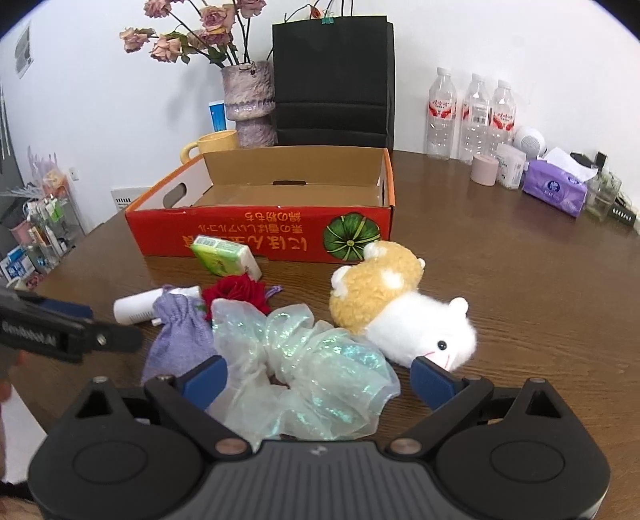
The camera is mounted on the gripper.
The scene depth at the gauzy scrunchie near (312,360) is 0.18 m.
Measured in 3D, the distance from the gauzy scrunchie near (312,360) to the plush toy near (400,308) is 0.07 m.
The additional distance from the camera to the plush toy near (400,308), beyond point (175,399), is 0.13 m.
The range from the camera to point (478,127) is 0.52 m.
The actual distance between point (491,323) and point (574,309) is close to 0.13 m.
Straight-line distance, point (344,323) to point (175,399): 0.16 m.
Measured from the camera, point (344,323) is 0.22 m away.
